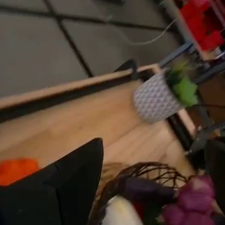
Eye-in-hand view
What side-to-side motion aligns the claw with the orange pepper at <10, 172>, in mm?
Taken left-right from the claw, the orange pepper at <10, 172> is located 177 mm left.
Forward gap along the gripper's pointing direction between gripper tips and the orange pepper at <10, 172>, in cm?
To be level with the orange pepper at <10, 172>, the gripper must still advance 12.0 cm.
